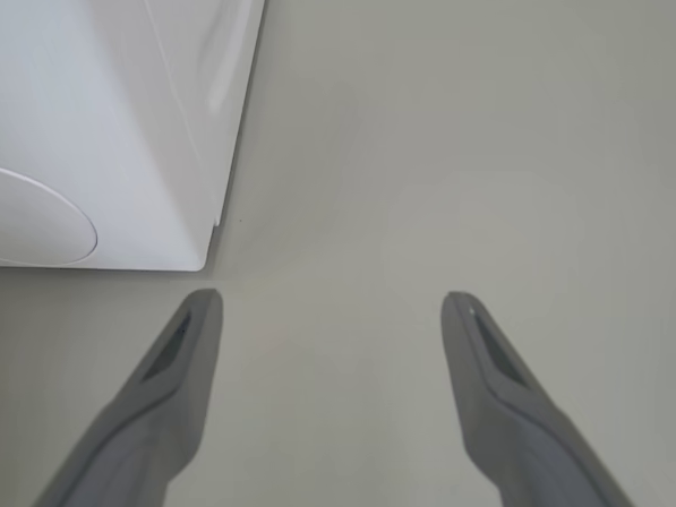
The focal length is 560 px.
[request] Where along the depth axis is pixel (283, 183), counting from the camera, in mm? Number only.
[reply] 398
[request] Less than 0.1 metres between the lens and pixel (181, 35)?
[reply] No
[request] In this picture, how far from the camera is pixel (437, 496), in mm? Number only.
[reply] 292
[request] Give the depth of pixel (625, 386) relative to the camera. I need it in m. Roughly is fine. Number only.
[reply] 0.32
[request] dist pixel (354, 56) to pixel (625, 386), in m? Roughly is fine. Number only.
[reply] 0.32
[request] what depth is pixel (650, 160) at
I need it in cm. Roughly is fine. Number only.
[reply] 40
